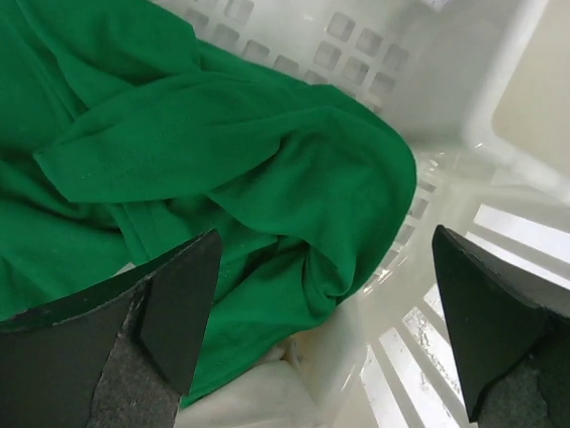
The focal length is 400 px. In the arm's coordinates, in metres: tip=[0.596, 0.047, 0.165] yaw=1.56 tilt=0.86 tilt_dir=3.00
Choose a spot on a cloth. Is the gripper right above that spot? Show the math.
Cloth: pixel (145, 139)
Spot straight below the gripper: (311, 220)
Gap right in the picture ~ -0.074 m
Gap up in the picture ~ 0.039 m
Picture right, in the arm's axes = (cos(yaw), sin(yaw)) = (cos(1.56), sin(1.56)) = (0.011, 1.000)
Picture up, in the arm's axes = (-sin(yaw), cos(yaw)) = (-1.000, 0.011)
Move = gap right * picture right + gap up * picture up = -0.074 * (0.011, 1.000) + 0.039 * (-1.000, 0.011) = (-0.040, -0.074) m
New position = tip + move = (0.596, 0.047) + (-0.040, -0.074) = (0.556, -0.027) m
Distance to move = sqrt((-0.040)**2 + (-0.074)**2) = 0.084 m
Lined up (within 0.02 m)? 0.084 >= 0.02, so no
